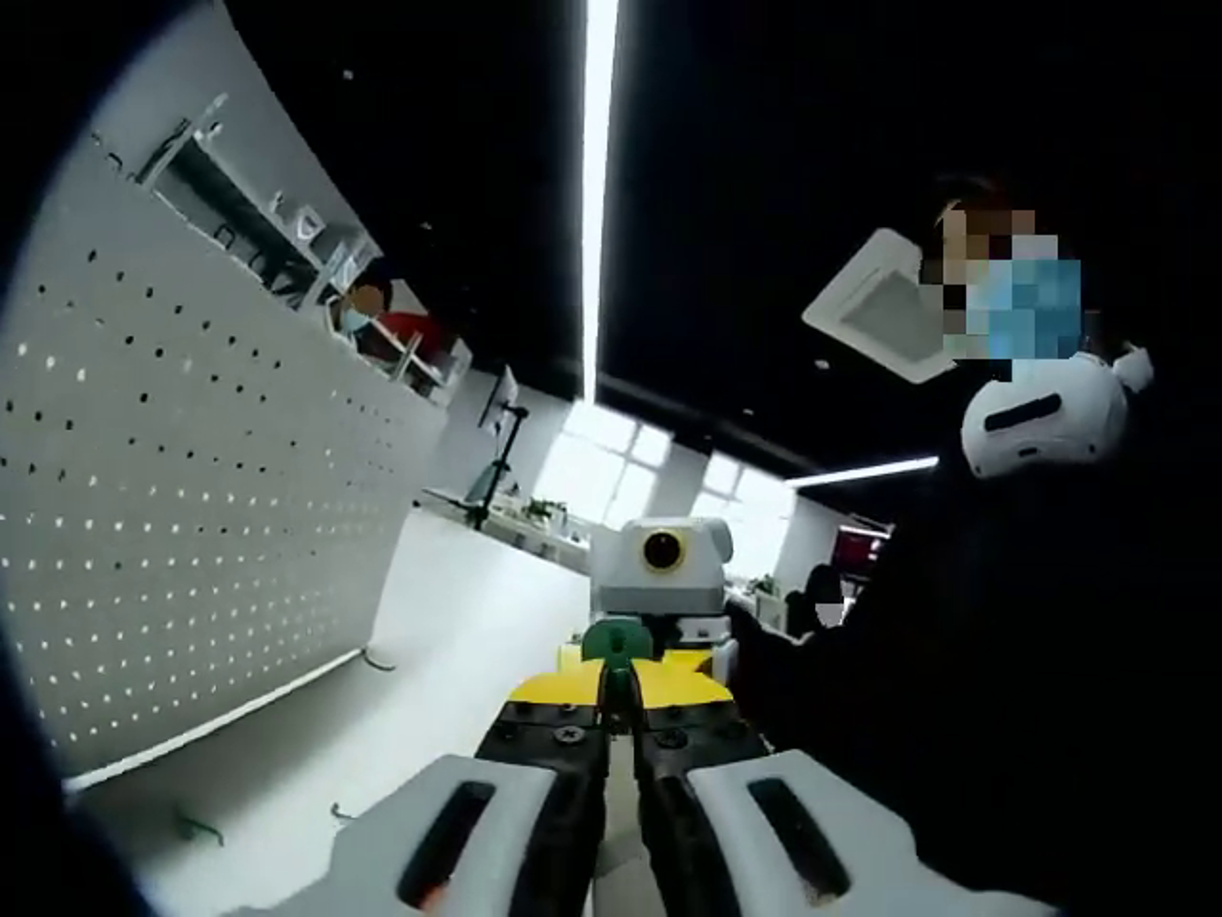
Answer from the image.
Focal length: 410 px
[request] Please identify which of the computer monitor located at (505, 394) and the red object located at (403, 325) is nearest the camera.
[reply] the computer monitor
